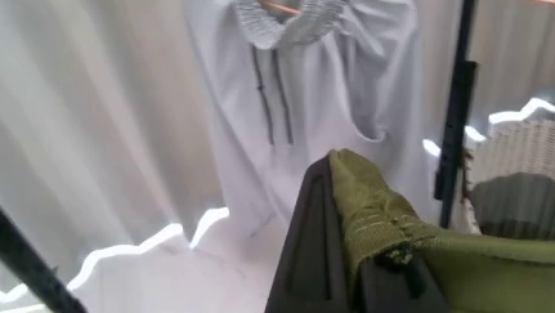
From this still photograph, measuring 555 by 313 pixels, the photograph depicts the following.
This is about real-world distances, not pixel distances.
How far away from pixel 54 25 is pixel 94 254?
0.77 meters

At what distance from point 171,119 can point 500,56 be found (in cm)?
113.0

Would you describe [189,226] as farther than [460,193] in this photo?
Yes

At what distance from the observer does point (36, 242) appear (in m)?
1.27

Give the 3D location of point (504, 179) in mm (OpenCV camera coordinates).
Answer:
(583, 59, 1040)

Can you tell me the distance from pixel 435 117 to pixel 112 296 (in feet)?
4.16

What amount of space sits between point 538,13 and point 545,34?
0.12 m

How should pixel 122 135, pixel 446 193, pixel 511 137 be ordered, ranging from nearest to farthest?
pixel 446 193 → pixel 511 137 → pixel 122 135

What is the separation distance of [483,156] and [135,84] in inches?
35.39

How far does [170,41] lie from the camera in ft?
3.62

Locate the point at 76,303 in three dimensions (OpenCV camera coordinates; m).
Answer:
(-0.325, 0.239, 0.682)

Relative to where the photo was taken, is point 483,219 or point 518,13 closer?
point 483,219

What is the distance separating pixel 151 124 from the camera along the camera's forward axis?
1.22 meters

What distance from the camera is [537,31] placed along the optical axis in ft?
4.82

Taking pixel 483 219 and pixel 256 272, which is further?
pixel 256 272

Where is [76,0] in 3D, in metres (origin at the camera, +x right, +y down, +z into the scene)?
(-0.452, -0.351, 0.987)

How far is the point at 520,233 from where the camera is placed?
1.12 m

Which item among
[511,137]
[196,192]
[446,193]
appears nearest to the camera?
[446,193]

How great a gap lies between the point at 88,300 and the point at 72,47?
2.520 feet

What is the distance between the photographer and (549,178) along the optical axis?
1.01 meters

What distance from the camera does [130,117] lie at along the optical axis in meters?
1.19

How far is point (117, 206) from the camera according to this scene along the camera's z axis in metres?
1.34

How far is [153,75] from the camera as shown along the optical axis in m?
1.15
